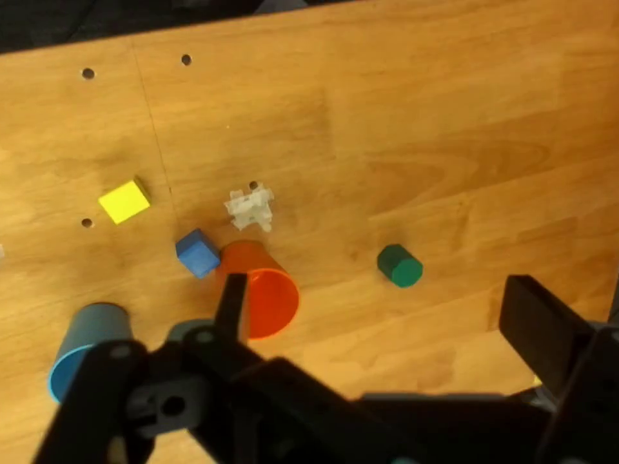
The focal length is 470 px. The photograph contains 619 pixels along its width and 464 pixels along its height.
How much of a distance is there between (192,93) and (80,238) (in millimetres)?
170

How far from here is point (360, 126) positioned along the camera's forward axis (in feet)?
1.568

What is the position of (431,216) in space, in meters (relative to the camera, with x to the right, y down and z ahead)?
(0.140, -0.018, 0.556)

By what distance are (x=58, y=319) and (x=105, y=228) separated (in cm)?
10.9

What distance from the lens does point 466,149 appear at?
0.534m

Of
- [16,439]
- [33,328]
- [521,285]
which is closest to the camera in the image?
[521,285]

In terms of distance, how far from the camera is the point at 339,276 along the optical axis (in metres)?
0.549

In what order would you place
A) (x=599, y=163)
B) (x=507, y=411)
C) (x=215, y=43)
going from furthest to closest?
(x=599, y=163) > (x=215, y=43) > (x=507, y=411)

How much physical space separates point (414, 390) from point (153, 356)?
624mm

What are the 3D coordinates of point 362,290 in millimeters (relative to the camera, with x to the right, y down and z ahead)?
(63, 71, 570)

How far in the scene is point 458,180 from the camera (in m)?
0.548

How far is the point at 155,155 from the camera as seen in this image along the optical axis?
1.385ft

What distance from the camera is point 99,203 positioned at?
42.3cm

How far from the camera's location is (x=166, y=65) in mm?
395

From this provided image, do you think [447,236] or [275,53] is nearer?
[275,53]

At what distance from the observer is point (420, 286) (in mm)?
598

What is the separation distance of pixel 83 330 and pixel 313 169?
0.265m

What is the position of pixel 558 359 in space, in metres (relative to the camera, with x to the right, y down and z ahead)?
(0.068, 0.035, 0.133)

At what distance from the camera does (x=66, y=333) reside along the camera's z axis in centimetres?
46.4

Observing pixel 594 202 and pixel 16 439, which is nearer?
pixel 16 439

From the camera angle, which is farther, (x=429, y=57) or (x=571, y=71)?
(x=571, y=71)

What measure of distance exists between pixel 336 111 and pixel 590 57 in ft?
0.981
